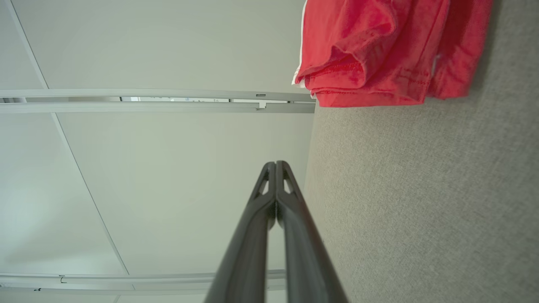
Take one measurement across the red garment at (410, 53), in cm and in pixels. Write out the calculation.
True size ≈ 15.9 cm
Endpoints: (301, 53), (480, 53)
Size in pixels = 480 - 301 = 179 px
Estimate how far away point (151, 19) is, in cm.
61.1
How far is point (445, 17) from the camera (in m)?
0.115
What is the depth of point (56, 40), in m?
0.596
